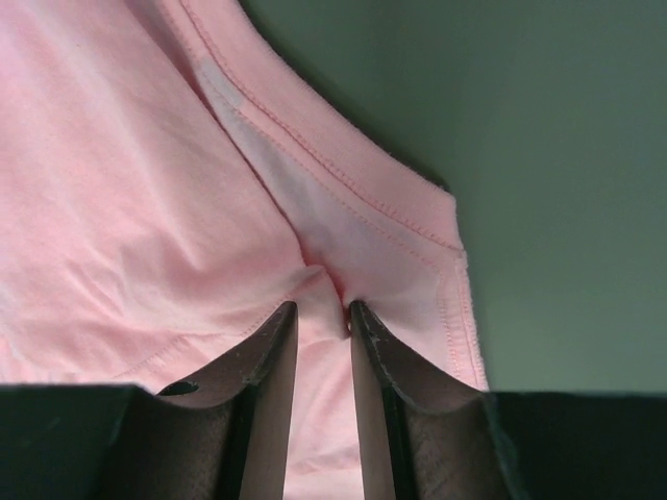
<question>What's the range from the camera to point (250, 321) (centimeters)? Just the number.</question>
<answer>15.4</answer>
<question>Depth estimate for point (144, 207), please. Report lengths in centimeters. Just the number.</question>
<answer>14.6</answer>
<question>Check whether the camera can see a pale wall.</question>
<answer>no</answer>
